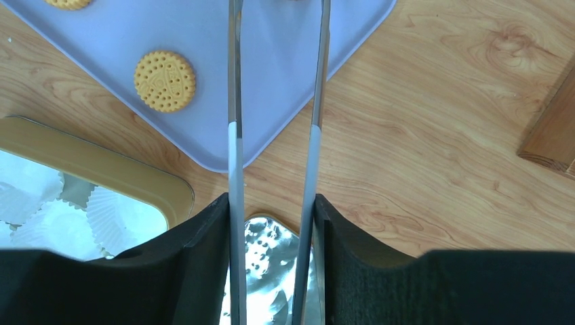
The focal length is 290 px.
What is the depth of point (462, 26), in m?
0.23
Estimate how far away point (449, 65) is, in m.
0.24
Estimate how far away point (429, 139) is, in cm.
25.8
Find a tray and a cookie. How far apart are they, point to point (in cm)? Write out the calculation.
Tray: pixel (106, 34), depth: about 23.1 cm
Cookie: pixel (164, 77), depth: about 23.1 cm
Difference in the image plane: about 5.8 cm
Depth difference = 23.1 - 23.1 = 0.0 cm
Distance = sqrt(difference in the image plane^2 + depth difference^2) = sqrt(5.8^2 + 0.0^2) = 5.8 cm
